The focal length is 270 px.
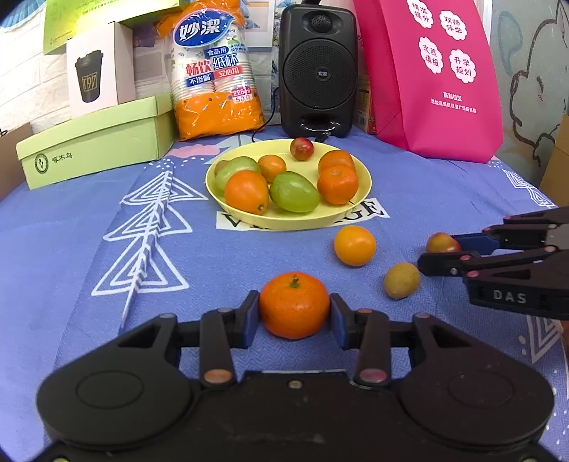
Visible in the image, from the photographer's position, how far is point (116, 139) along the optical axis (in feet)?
0.97

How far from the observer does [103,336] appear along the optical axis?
5.04 inches

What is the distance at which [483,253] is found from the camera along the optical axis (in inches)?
6.90

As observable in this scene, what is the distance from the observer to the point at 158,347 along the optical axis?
0.224 ft

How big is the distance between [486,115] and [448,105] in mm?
113

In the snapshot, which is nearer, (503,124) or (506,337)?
(506,337)

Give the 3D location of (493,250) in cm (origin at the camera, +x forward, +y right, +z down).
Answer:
(16.7, 15.9, 1.3)

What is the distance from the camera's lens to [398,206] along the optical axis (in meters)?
0.27

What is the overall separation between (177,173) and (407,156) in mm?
325

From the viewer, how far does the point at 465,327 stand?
5.92 inches

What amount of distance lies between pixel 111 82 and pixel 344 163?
0.37 m

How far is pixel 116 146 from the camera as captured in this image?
30.2 cm

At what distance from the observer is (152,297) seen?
162 millimetres

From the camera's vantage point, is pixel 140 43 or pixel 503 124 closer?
pixel 140 43

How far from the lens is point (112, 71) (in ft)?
0.90

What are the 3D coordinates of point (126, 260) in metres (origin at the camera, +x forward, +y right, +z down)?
(0.184, -0.136, 0.022)

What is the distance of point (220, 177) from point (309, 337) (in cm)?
17.7

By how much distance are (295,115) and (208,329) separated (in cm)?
37.9

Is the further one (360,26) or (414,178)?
(360,26)

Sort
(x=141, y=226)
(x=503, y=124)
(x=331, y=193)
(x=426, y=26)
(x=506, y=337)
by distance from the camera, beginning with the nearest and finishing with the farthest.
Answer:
(x=506, y=337), (x=141, y=226), (x=331, y=193), (x=426, y=26), (x=503, y=124)

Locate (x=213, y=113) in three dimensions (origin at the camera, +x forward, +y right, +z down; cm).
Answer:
(37.6, -12.8, -19.1)

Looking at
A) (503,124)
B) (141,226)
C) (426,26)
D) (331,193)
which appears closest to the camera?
(141,226)

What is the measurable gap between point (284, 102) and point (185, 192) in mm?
221
